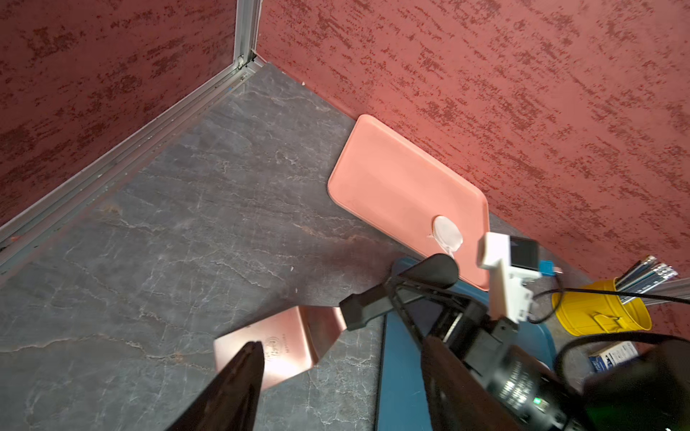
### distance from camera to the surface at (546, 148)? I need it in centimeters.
50.0 centimetres.

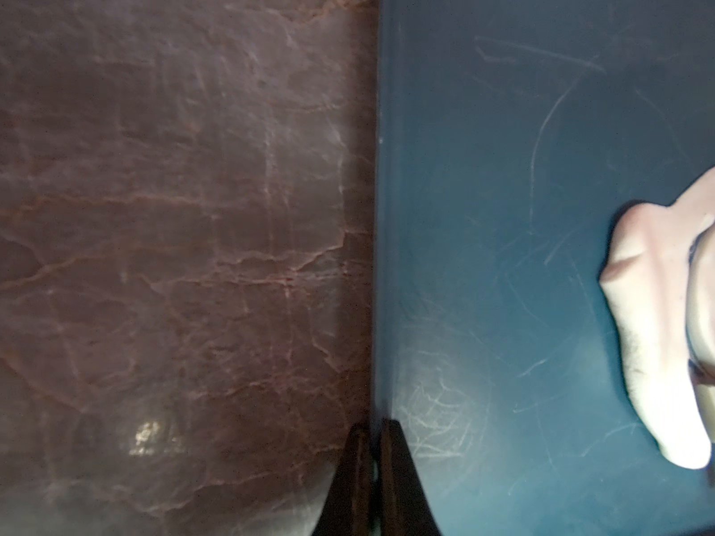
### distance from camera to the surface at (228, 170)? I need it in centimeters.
8.7 centimetres.

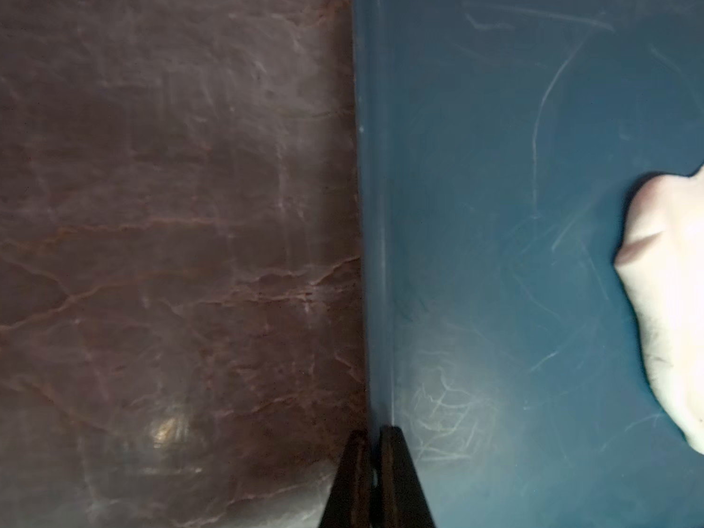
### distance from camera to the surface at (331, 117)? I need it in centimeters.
9.2 centimetres.

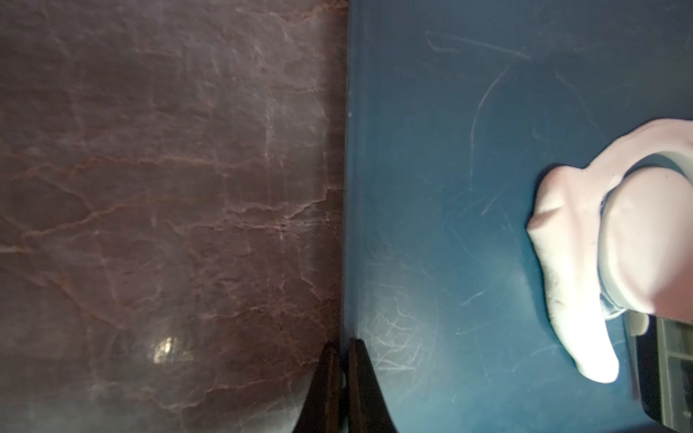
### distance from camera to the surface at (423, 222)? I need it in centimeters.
9.9 centimetres.

